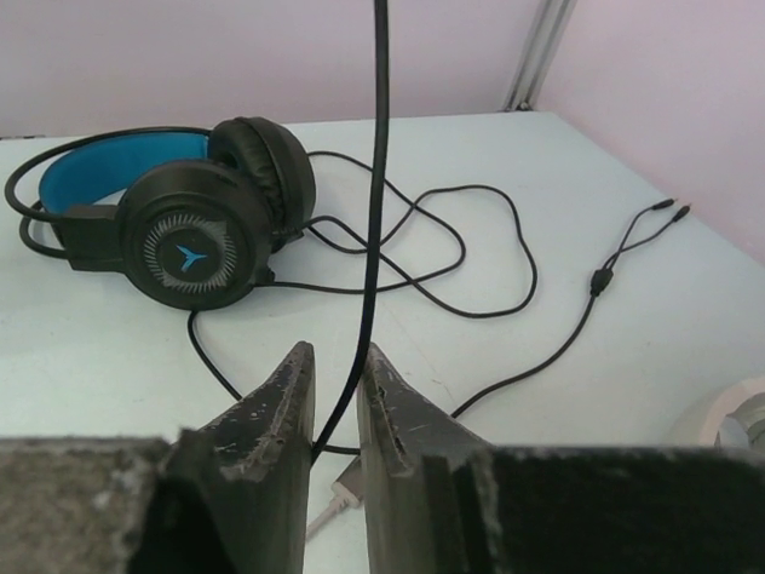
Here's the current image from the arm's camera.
The horizontal direction the blue headband must move in the image to reach the large black ear cup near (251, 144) is right.
Side of the gripper the black headphones is on (as seen in the image): left
